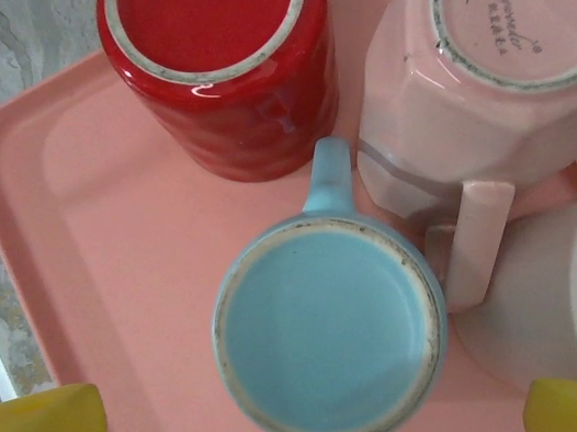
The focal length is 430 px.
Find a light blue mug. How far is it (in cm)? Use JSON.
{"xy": [329, 324], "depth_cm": 10.9}
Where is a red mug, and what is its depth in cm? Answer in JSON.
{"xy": [225, 55], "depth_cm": 14.1}
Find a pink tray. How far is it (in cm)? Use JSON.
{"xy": [120, 238], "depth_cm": 22.1}
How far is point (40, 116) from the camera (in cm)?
23.3
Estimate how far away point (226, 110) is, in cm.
14.9
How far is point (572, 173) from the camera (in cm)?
20.2
